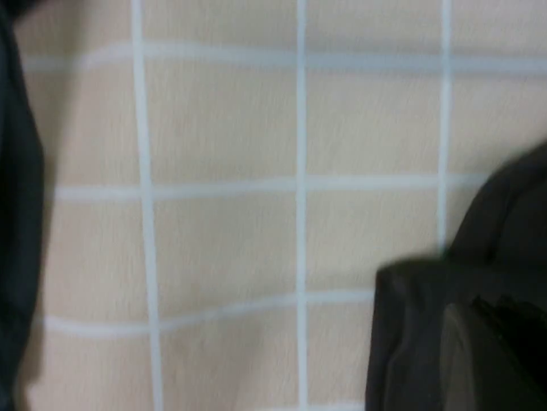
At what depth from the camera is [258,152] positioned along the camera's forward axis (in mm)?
141

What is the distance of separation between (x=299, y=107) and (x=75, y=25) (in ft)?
0.211

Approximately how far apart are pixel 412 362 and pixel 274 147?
8.3cm

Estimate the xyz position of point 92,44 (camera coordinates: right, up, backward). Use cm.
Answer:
(-4.7, 4.2, -13.8)

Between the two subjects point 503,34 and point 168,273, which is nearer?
point 168,273

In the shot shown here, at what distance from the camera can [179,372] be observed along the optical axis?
0.142m

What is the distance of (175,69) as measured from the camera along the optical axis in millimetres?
130

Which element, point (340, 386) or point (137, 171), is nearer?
point (137, 171)

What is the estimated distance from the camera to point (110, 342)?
0.452 feet

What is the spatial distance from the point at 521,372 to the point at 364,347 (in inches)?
3.25

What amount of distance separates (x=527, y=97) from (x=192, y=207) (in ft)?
0.372

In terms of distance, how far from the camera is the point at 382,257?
0.163 m

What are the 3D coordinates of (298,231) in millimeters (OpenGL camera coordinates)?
(7, -8, -152)

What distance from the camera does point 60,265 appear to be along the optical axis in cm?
14.2

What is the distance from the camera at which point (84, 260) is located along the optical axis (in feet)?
0.454

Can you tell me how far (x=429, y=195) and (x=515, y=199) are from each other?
0.097 ft

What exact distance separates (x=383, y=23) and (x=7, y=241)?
12.0 cm

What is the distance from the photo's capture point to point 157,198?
132mm

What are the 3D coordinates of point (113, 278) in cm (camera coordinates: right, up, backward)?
(-4.2, -1.9, -13.6)

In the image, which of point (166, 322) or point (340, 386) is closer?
point (166, 322)

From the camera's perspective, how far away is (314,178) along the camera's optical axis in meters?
0.151
